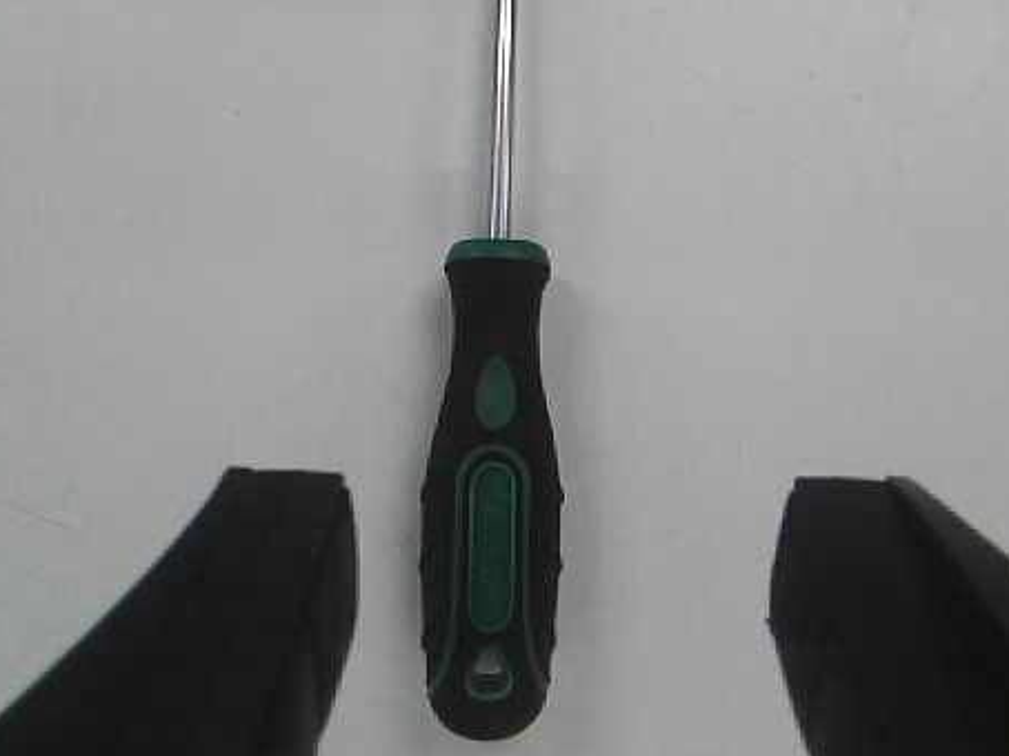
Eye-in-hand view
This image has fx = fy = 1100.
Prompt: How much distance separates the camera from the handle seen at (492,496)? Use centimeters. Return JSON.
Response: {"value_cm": 26.2}

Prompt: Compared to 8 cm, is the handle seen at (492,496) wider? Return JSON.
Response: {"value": false}

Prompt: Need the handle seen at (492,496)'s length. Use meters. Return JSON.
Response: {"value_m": 0.115}

